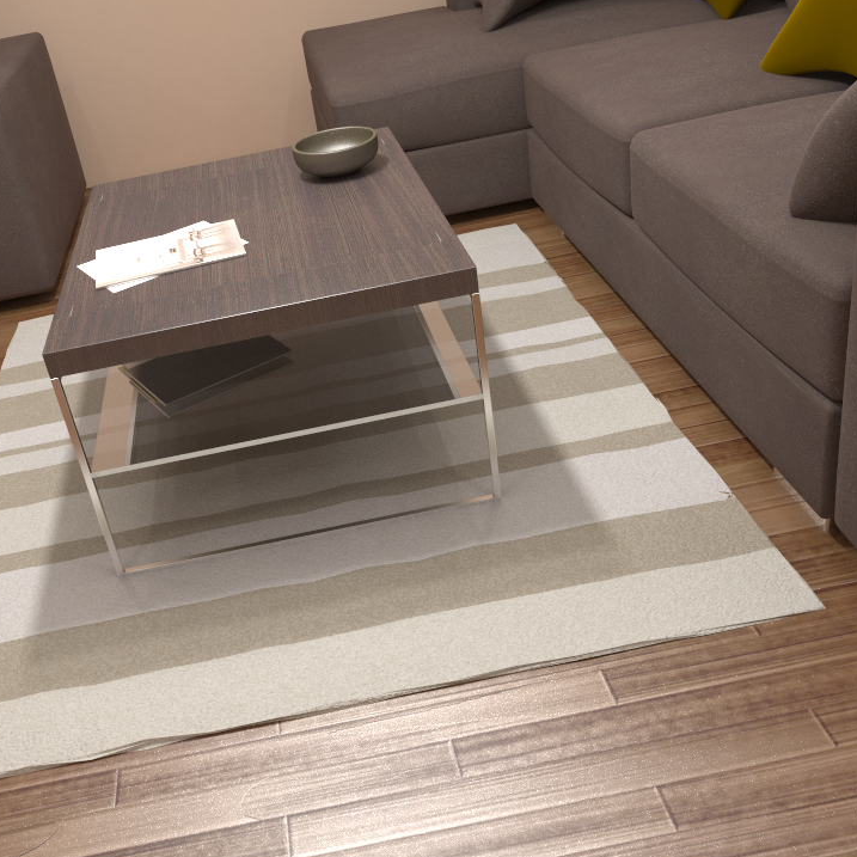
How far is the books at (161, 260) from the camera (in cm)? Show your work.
Edges: (83, 272), (238, 230)
Actual size ≈ 36.5 cm
Size in pixels = sqrt((238 - 83)^2 + (272 - 230)^2) = 161 px
Focal length ≈ 1060 px
Depth = focal length * actual size / size in pixels = 1060 * 36.5 / 161 = 240.3 cm
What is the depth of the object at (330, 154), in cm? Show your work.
Edges: (294, 159), (378, 142)
Actual size ≈ 21.9 cm
Size in pixels = sqrt((378 - 294)^2 + (159 - 142)^2) = 86 px
Depth = focal length * actual size / size in pixels = 1060 * 21.9 / 86 = 269.9 cm
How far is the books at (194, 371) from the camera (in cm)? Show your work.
Edges: (132, 383), (290, 349)
Actual size ≈ 38.5 cm
Size in pixels = sqrt((290 - 132)^2 + (383 - 349)^2) = 162 px
Depth = focal length * actual size / size in pixels = 1060 * 38.5 / 162 = 251.9 cm
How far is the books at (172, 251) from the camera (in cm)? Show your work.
Edges: (87, 274), (239, 234)
Actual size ≈ 35.7 cm
Size in pixels = sqrt((239 - 87)^2 + (274 - 234)^2) = 157 px
Depth = focal length * actual size / size in pixels = 1060 * 35.7 / 157 = 241.0 cm
